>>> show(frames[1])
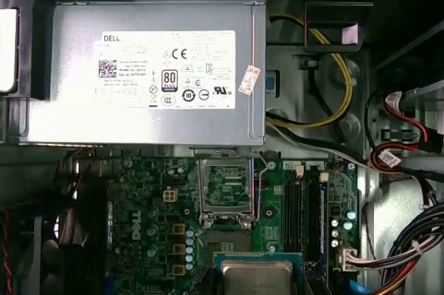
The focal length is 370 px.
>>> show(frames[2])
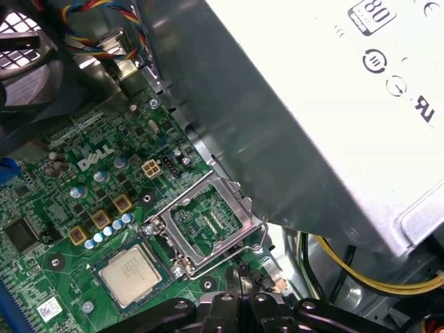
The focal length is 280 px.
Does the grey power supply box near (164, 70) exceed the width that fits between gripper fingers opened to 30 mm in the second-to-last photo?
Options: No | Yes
Yes
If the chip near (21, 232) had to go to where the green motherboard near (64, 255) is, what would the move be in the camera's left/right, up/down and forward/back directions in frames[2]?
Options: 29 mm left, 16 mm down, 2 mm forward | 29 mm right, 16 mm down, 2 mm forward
29 mm right, 16 mm down, 2 mm forward
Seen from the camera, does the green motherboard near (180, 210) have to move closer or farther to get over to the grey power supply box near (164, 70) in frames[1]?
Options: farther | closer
closer
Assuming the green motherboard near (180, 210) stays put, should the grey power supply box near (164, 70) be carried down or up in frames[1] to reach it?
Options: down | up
down
